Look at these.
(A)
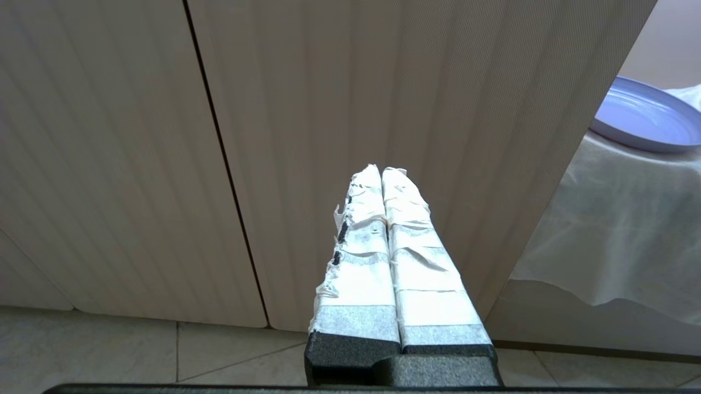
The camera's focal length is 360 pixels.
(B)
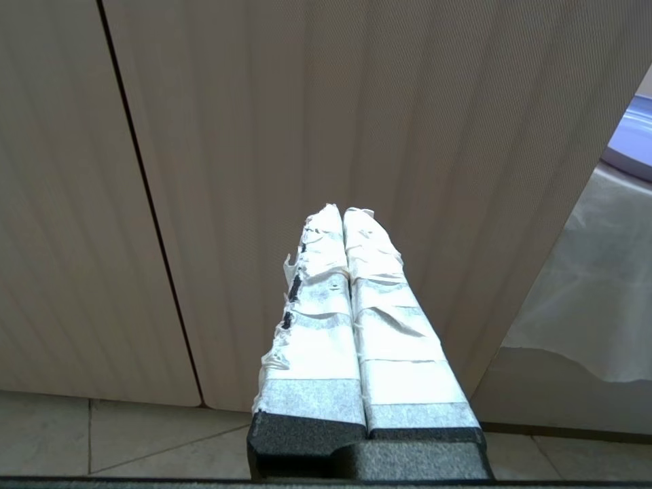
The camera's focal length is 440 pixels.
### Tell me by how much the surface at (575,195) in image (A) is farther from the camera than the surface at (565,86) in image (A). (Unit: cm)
11.5 centimetres.

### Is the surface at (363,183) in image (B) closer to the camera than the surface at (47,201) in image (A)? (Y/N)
Y.

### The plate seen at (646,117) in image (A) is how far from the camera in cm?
51.7 centimetres.

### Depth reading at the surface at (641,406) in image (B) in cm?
66.6 centimetres.

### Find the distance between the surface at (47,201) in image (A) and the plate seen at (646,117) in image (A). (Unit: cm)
86.8 centimetres.

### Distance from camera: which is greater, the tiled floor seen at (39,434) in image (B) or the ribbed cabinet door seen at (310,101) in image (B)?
The tiled floor.

